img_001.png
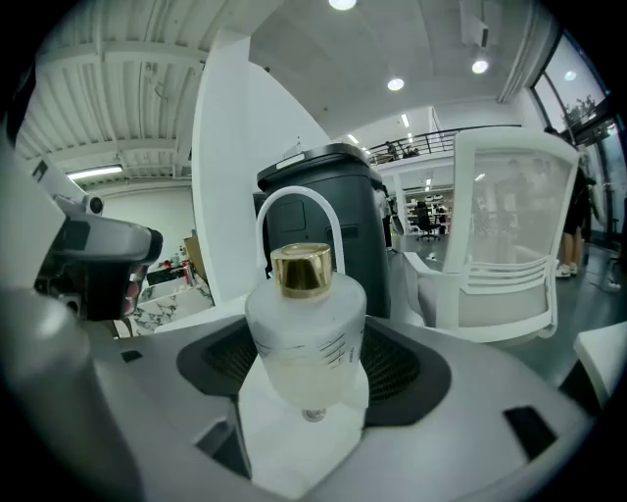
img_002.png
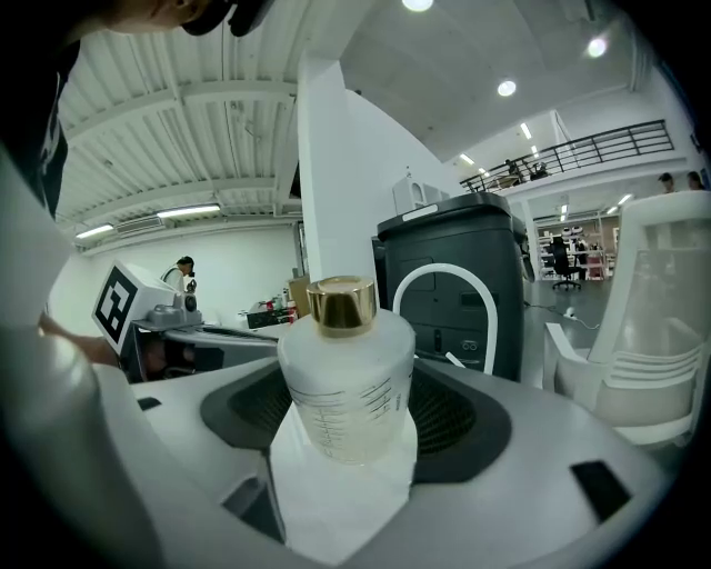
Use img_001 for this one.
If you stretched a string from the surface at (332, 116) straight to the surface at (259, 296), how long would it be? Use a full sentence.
The 3D distance between the surface at (332, 116) and the surface at (259, 296) comes to 624.2 cm.

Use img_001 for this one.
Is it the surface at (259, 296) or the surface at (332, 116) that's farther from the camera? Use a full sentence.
Measured from the camera, the farther of the surface at (259, 296) and the surface at (332, 116) is the surface at (332, 116).

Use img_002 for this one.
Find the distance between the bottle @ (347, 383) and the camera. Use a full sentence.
Along the camera's viewing axis, the bottle @ (347, 383) is 5.5 cm out.

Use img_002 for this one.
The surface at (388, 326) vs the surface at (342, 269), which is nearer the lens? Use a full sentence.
Of the surface at (388, 326) and the surface at (342, 269), the lower depth value goes to the surface at (388, 326).

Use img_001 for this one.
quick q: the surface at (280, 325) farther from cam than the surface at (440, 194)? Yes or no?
no

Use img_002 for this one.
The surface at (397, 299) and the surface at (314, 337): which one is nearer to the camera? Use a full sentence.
Checking the surface at (397, 299) against the surface at (314, 337), the one with less depth is the surface at (314, 337).

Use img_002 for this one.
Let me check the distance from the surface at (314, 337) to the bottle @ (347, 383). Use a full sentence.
The surface at (314, 337) and the bottle @ (347, 383) sit about 2.4 cm from each other.

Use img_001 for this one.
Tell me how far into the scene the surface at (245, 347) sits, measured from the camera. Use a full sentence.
Seen from the camera, the surface at (245, 347) lies at a depth of 7.1 cm.

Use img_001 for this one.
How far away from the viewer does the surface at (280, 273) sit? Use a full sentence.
The surface at (280, 273) sits 6.6 cm from the camera.

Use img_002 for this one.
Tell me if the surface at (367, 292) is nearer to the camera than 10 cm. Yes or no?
yes

